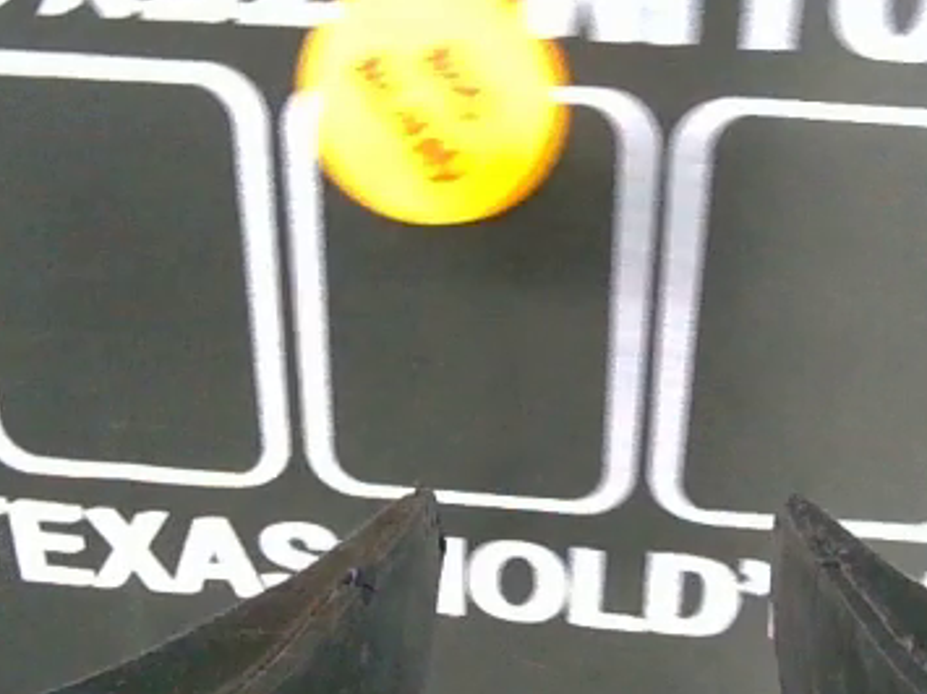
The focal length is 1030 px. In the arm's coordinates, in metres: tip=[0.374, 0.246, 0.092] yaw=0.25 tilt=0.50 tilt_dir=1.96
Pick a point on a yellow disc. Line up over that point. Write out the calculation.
Yellow disc: at (439, 131)
Going straight down, the gripper lands at: (633, 347)
Gap right in the image: about -0.038 m
Gap up in the image: about 0.046 m
Image right, in the arm's axes = (cos(yaw), sin(yaw)) = (cos(0.25), sin(0.25)) = (0.969, 0.247)
Image up, in the arm's axes = (-sin(yaw), cos(yaw)) = (-0.247, 0.969)
Move = gap right * image right + gap up * image up = -0.038 * (0.969, 0.247) + 0.046 * (-0.247, 0.969) = (-0.048, 0.035) m
Goal = tip + move = (0.374, 0.246) + (-0.048, 0.035) = (0.326, 0.281) m
Length of the move = sqrt((-0.048)^2 + 0.035^2) = 0.059 m
Lined up before moving (within 0.02 m)? 0.059 >= 0.02, so no
